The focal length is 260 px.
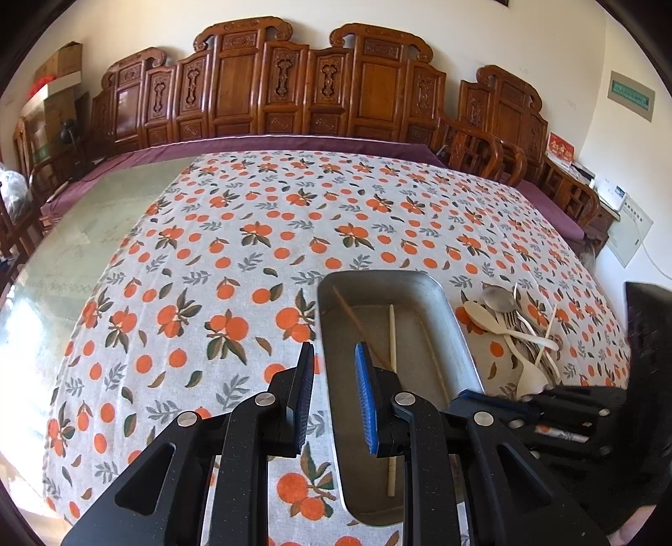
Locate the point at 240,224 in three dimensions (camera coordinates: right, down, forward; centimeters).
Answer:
(-14.3, -9.2, 36.4)

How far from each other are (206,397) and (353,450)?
13.5 cm

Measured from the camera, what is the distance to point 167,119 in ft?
3.138

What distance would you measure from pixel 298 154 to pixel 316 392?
57.1 cm

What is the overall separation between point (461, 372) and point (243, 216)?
14.37 inches

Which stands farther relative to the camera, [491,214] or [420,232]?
[491,214]

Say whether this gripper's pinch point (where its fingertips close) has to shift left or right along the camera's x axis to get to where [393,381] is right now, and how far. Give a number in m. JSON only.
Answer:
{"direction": "right", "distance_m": 0.023}

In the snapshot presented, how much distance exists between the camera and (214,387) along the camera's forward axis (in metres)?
0.202

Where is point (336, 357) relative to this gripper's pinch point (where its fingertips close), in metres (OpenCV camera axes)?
(0.001, 0.033, 0.105)

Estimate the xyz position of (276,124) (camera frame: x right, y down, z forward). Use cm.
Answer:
(-29.2, -79.4, 107.1)

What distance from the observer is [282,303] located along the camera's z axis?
0.905ft

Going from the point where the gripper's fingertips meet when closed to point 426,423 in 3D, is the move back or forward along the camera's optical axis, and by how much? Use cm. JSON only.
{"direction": "back", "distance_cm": 6.4}

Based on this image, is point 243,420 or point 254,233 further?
point 254,233

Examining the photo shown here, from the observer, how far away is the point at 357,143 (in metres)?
1.043

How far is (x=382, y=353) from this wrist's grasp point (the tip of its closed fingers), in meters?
0.126

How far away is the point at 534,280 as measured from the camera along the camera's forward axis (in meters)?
0.359

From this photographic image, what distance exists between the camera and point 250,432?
6.3 cm

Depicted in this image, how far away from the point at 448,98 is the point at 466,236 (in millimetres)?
1184

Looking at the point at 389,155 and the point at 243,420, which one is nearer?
the point at 243,420

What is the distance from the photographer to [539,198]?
972mm

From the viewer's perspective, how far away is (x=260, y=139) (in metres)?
1.012

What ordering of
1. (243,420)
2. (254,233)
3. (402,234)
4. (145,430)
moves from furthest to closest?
(402,234)
(254,233)
(145,430)
(243,420)

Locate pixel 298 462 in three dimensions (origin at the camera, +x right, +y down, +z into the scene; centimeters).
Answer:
(-2.9, 14.0, 16.9)

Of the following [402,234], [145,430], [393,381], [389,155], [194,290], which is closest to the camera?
[393,381]

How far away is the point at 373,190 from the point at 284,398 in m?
0.468

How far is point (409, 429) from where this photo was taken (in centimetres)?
7.0

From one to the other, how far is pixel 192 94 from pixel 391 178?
1.206 metres
